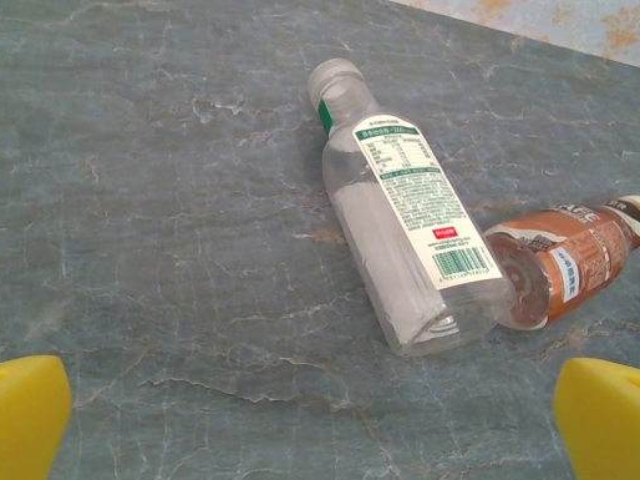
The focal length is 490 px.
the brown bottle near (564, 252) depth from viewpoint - 25.6 centimetres.
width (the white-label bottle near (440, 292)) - 6.5 centimetres.
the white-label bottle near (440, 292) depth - 22.2 centimetres.
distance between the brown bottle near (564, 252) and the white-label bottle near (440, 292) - 8.4 centimetres.
